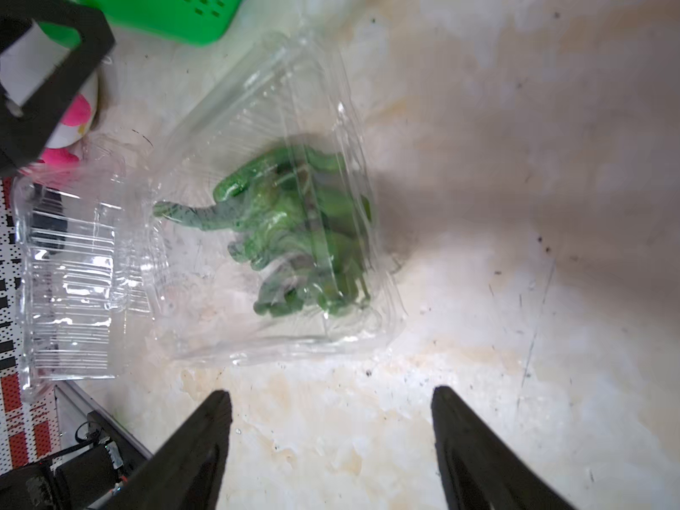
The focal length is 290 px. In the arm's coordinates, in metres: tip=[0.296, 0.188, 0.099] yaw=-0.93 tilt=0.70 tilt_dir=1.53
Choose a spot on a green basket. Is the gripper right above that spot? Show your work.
Green basket: at (195, 22)
Where the gripper would land: (410, 335)
Offset right in the picture: about -0.148 m
Offset up in the picture: about 0.199 m
Picture right, in the arm's axes = (cos(yaw), sin(yaw)) = (cos(-0.93), sin(-0.93)) = (0.598, -0.802)
Picture up, in the arm's axes = (-sin(yaw), cos(yaw)) = (0.802, 0.598)
Move = offset right * picture right + offset up * picture up = -0.148 * (0.598, -0.802) + 0.199 * (0.802, 0.598) = (0.071, 0.238) m
Goal = tip + move = (0.296, 0.188) + (0.071, 0.238) = (0.367, 0.426) m
Length of the move = sqrt(0.071^2 + 0.238^2) = 0.248 m
Lined up (within 0.02 m)? 0.248 >= 0.02, so no
